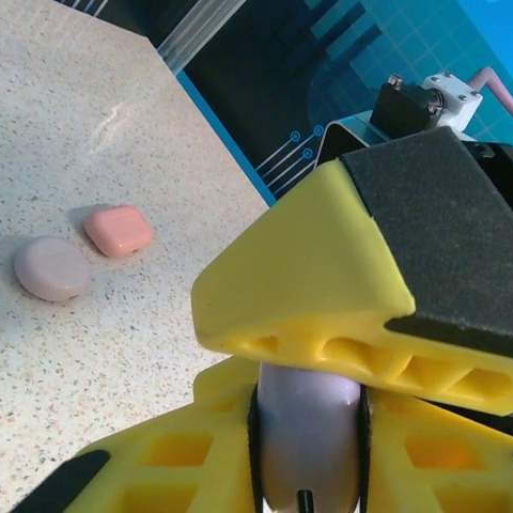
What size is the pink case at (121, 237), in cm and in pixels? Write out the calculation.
True span ≈ 4.5 cm
Opposite edges: (107, 207), (129, 255)
Span in the image = √((129 - 107)² + (255 - 207)²) = 53 px
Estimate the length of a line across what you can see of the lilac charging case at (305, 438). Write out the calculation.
True span ≈ 1.8 cm
Opposite edges: (261, 437), (359, 440)
Span in the image = √((359 - 261)² + (440 - 437)²) = 98 px
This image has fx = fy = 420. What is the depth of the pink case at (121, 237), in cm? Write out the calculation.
Depth = focal length · true span / span in the image = 420 · 4.5 / 53 = 35.7 cm
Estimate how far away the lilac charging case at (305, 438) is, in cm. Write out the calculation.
Depth = focal length · true span / span in the image = 420 · 1.8 / 98 = 7.7 cm
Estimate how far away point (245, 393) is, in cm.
8.1
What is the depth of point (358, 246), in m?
0.063
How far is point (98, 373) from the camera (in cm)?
28.8
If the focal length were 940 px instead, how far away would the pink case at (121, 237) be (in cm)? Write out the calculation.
Depth = focal length · true span / span in the image = 940 · 4.5 / 53 = 79.8 cm
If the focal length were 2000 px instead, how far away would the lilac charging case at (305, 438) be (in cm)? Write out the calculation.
Depth = focal length · true span / span in the image = 2000 · 1.8 / 98 = 36.7 cm
